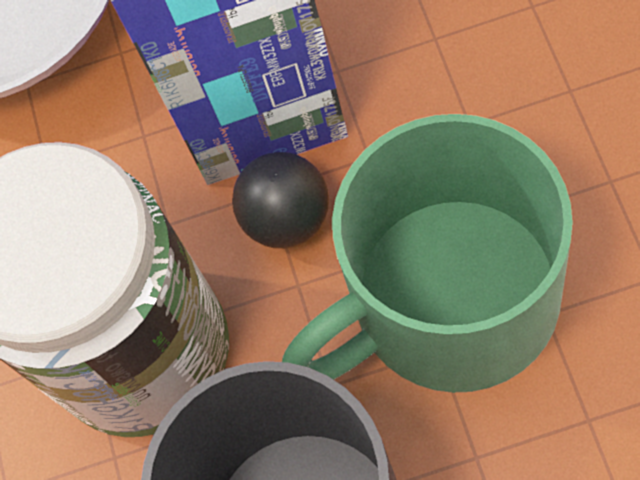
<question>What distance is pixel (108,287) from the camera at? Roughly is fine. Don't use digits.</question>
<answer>thirty-eight centimetres</answer>
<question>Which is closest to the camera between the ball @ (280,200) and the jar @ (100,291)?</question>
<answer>the jar</answer>
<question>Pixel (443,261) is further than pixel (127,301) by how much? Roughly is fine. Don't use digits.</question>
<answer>eleven centimetres</answer>
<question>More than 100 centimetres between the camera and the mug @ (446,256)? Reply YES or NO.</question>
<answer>NO</answer>
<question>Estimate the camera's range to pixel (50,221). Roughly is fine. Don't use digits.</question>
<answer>thirty-nine centimetres</answer>
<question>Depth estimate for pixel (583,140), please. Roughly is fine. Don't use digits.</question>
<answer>fifty-one centimetres</answer>
